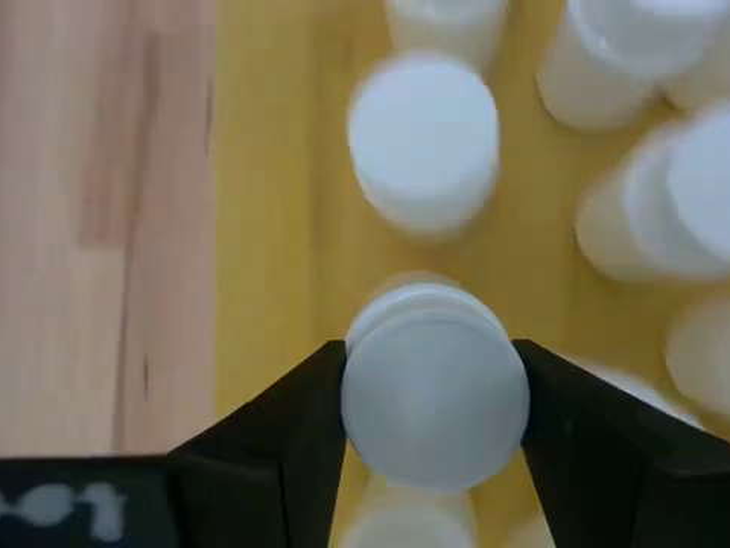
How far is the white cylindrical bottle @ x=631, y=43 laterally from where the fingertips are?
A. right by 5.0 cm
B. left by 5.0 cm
A
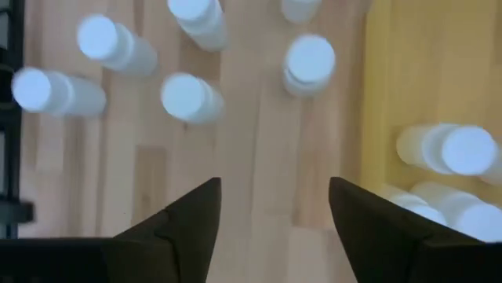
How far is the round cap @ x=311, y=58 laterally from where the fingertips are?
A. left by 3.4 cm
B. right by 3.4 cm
B
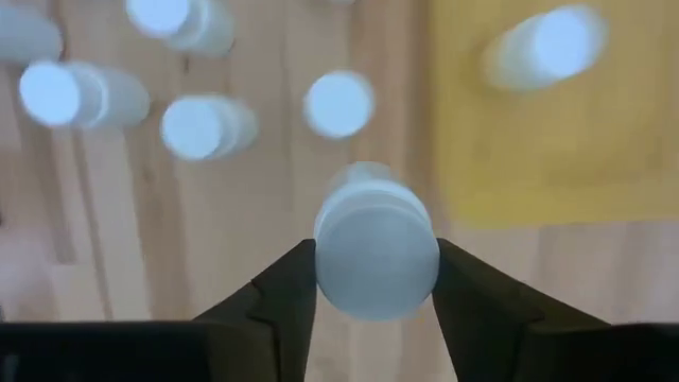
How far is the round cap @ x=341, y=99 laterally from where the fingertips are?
Left by 1.0 cm.
